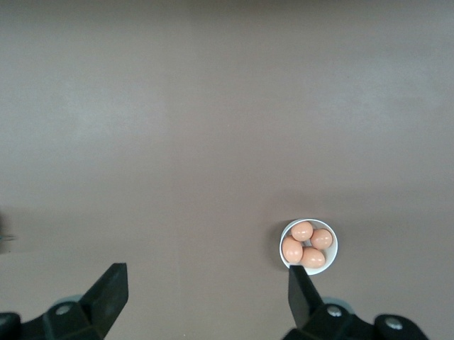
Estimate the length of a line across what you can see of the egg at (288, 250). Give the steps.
Actual size ≈ 4.1 cm
Edge pixels: (281, 250), (302, 250)
Size in the image = 302 - 281 = 21 px
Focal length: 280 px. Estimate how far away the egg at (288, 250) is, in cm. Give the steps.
Distance from the camera = focal length · actual size / size in the image = 280 · 4.1 / 21 = 54.7 cm
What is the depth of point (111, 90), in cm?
56.1
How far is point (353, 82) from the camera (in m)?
0.565
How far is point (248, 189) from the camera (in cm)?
58.7
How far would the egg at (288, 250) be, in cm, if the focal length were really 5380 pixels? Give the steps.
Distance from the camera = focal length · actual size / size in the image = 5380 · 4.1 / 21 = 1050.4 cm
